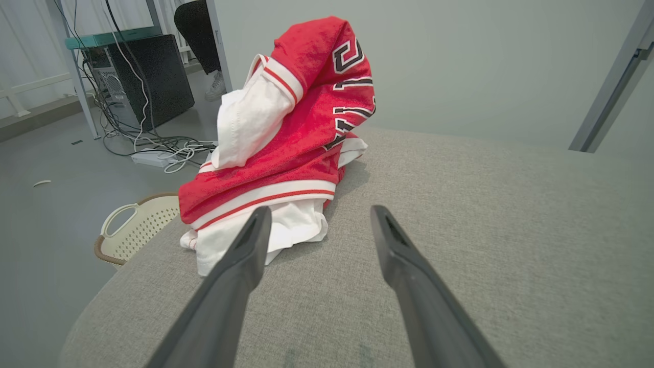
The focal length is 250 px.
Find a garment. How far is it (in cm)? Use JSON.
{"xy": [289, 144], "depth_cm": 22.8}
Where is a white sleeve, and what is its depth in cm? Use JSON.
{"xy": [255, 108], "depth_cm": 21.3}
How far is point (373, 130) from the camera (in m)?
0.448
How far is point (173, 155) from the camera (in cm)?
119.7
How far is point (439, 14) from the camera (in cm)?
51.8
